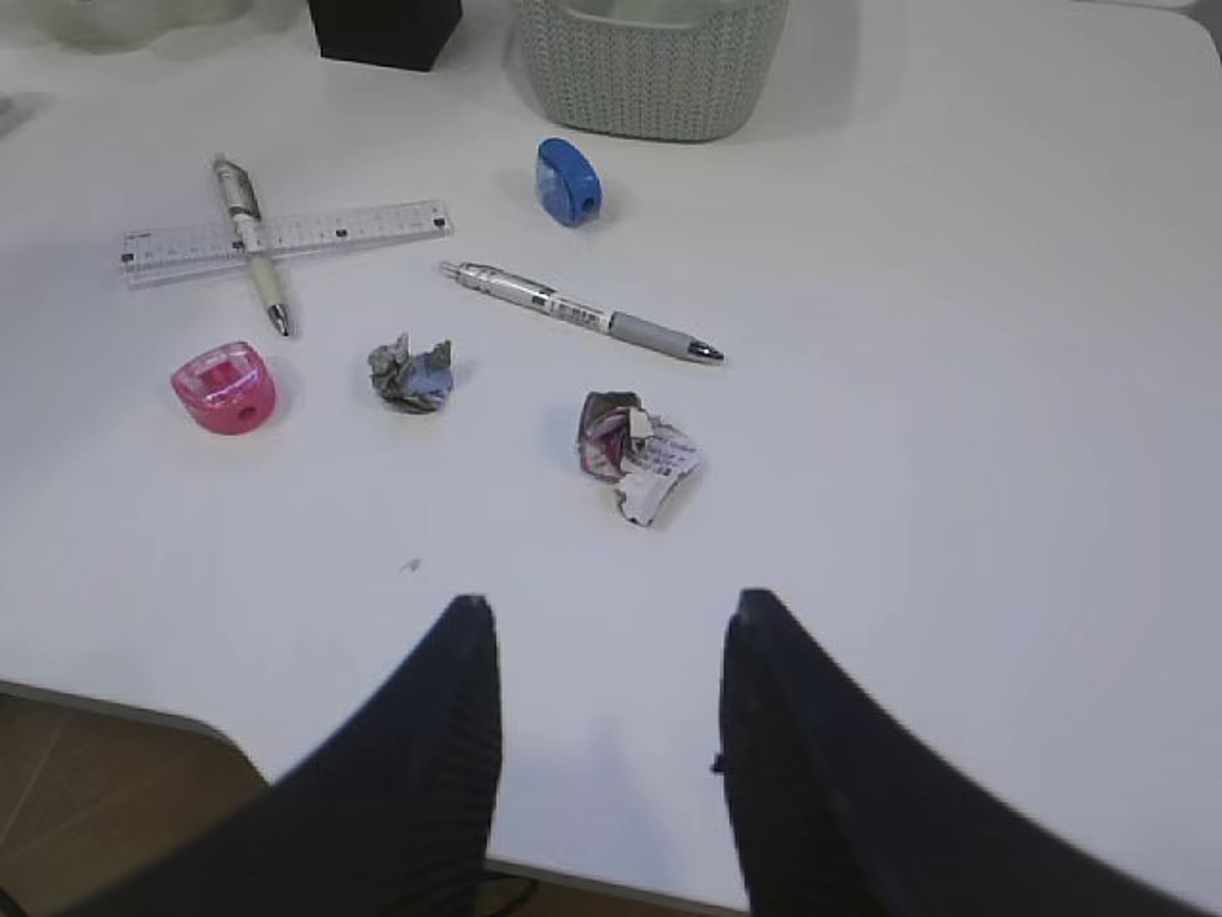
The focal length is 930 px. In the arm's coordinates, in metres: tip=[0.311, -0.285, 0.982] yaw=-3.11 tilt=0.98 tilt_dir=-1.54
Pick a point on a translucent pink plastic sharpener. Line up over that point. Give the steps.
Translucent pink plastic sharpener: at (226, 390)
Going straight down, the gripper lands at: (596, 853)
Error right in the picture ~ -0.156 m
Error up in the picture ~ 0.184 m
Picture right, in the arm's axes = (cos(yaw), sin(yaw)) = (cos(-3.11), sin(-3.11)) = (-1.000, -0.032)
Picture up, in the arm's axes = (-sin(yaw), cos(yaw)) = (0.032, -1.000)
Move = error right * picture right + error up * picture up = -0.156 * (-1.000, -0.032) + 0.184 * (0.032, -1.000) = (0.162, -0.179) m
Target = tip + move = (0.311, -0.285) + (0.162, -0.179) = (0.473, -0.464) m
Length of the move = sqrt(0.162**2 + (-0.179)**2) = 0.241 m
Lined up already (within 0.02 m)? 0.241 >= 0.02, so no
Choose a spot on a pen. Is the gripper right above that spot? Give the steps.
Pen: at (493, 281)
Going straight down, the gripper lands at: (596, 853)
Error right in the picture ~ -0.048 m
Error up in the picture ~ 0.259 m
Picture right, in the arm's axes = (cos(yaw), sin(yaw)) = (cos(-3.11), sin(-3.11)) = (-1.000, -0.032)
Picture up, in the arm's axes = (-sin(yaw), cos(yaw)) = (0.032, -1.000)
Move = error right * picture right + error up * picture up = -0.048 * (-1.000, -0.032) + 0.259 * (0.032, -1.000) = (0.056, -0.257) m
Target = tip + move = (0.311, -0.285) + (0.056, -0.257) = (0.367, -0.542) m
Length of the move = sqrt(0.056**2 + (-0.257)**2) = 0.263 m
Lined up (within 0.02 m)? 0.263 >= 0.02, so no
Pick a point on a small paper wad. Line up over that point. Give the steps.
Small paper wad: at (631, 447)
Going straight down, the gripper lands at: (596, 853)
Error right in the picture ~ 0.016 m
Error up in the picture ~ 0.154 m
Picture right, in the arm's axes = (cos(yaw), sin(yaw)) = (cos(-3.11), sin(-3.11)) = (-1.000, -0.032)
Picture up, in the arm's axes = (-sin(yaw), cos(yaw)) = (0.032, -1.000)
Move = error right * picture right + error up * picture up = 0.016 * (-1.000, -0.032) + 0.154 * (0.032, -1.000) = (-0.011, -0.155) m
Target = tip + move = (0.311, -0.285) + (-0.011, -0.155) = (0.300, -0.440) m
Length of the move = sqrt((-0.011)**2 + (-0.155)**2) = 0.155 m
Lined up already (within 0.02 m)? 0.155 >= 0.02, so no
